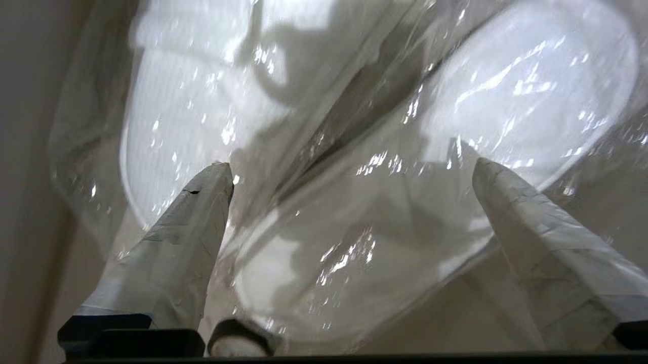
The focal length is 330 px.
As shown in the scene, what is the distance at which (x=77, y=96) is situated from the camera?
19.1cm

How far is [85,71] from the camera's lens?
7.30 inches

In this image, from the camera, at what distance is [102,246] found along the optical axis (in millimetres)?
288

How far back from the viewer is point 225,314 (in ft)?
1.01

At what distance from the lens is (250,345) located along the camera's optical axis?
0.30m

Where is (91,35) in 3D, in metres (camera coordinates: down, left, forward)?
(-0.083, 0.127, 0.177)

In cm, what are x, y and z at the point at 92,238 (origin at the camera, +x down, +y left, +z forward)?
(4.6, 20.4, 28.6)

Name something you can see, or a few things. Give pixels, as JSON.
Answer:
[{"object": "wrapped slippers", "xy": [531, 91]}]

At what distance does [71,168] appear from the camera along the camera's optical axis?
0.738 ft

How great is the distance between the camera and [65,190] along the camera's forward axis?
23.6 cm

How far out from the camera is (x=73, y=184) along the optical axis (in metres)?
0.24
